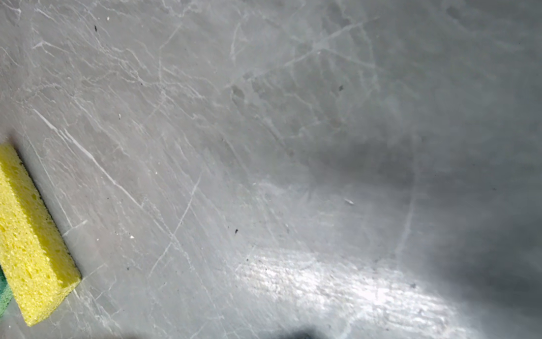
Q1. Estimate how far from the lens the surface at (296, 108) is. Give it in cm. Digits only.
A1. 14.2

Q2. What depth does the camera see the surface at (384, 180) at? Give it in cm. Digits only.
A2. 13.1

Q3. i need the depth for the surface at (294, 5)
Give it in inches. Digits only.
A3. 5.4

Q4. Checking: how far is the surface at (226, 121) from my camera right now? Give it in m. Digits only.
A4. 0.159

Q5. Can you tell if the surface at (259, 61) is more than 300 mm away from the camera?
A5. No.

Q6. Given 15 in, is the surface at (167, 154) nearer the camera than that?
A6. Yes.

